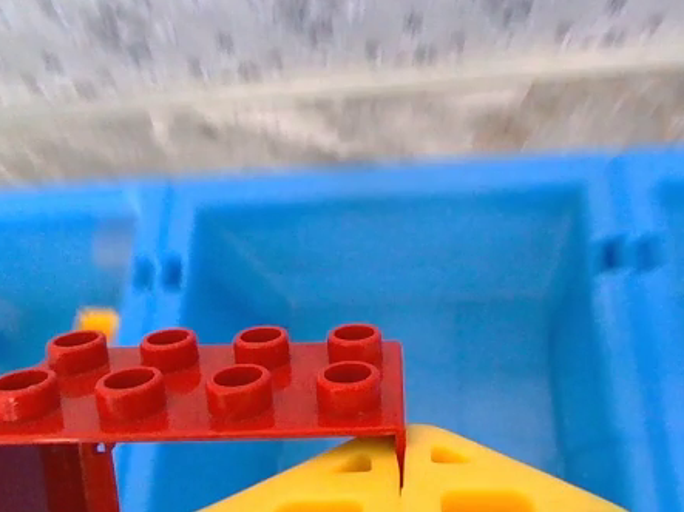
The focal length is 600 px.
What's the depth to the spot at pixel (25, 205) (centimeters)? Answer in a sentence. It's 23.0 cm away.
depth of the spot at pixel (564, 485)
Use centimeters. Answer in a sentence. It's about 7.1 cm away.
how far away is the spot at pixel (562, 427) from the camera in this shot
Use centimeters. Answer in a sentence. The depth is 25.7 cm.
So how far away from us is the spot at pixel (267, 198) in this picture (centimeters)? Answer in a sentence. The spot at pixel (267, 198) sits about 20.9 cm away.
I'm trying to figure out if the spot at pixel (167, 164) or the spot at pixel (31, 434) is closer to the camera. Which? Answer in a sentence. That would be the spot at pixel (31, 434).
